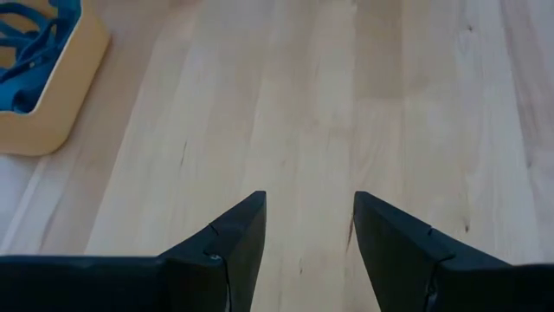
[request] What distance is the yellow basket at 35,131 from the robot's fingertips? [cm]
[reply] Around 29.1cm to the yellow basket at 35,131.
